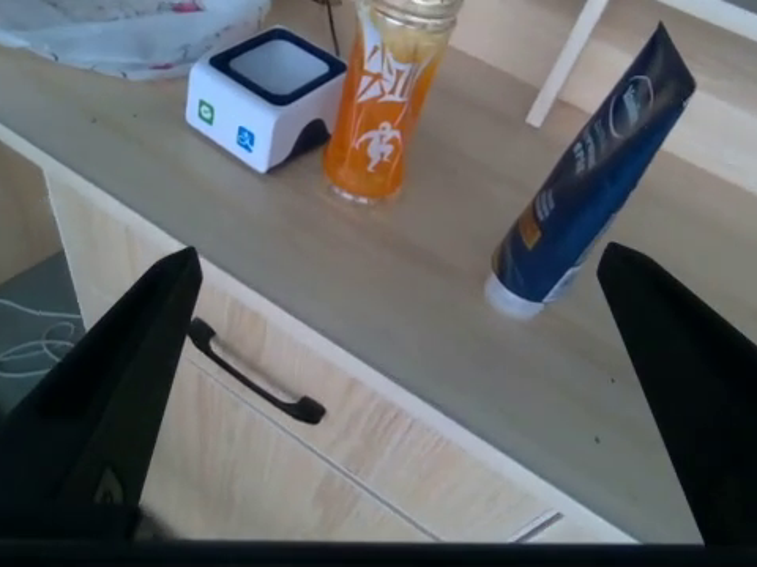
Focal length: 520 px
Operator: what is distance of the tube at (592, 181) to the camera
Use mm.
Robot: About 291 mm
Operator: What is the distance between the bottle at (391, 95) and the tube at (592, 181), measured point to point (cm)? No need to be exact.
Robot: About 14 cm
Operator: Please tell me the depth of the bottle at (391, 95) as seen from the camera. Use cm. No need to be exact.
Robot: About 35 cm
